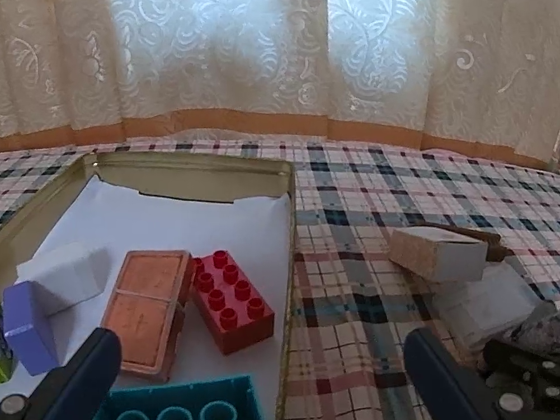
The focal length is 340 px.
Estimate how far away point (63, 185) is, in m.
0.258
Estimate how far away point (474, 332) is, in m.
0.178
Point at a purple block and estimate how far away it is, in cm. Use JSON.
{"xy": [28, 326], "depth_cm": 13.5}
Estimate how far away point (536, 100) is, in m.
0.392
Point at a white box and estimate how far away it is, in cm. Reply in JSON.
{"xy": [67, 273], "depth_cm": 18.3}
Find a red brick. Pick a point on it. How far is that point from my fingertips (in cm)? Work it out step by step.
Where the fingertips would meet: at (260, 322), depth ~ 13.1 cm
Red brick: at (235, 307), depth ~ 18.3 cm
Ahead = object depth - fingertip depth = 18.3 - 13.1 = 5.2 cm
Right of the fingertips ~ -1.4 cm
Down from the fingertips ~ 0.6 cm
Total distance = sqrt(ahead**2 + right**2 + down**2) = sqrt(5.2**2 + (-1.4)**2 + 0.6**2) = 5.4 cm
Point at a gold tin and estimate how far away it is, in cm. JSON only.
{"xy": [182, 159], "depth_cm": 29.1}
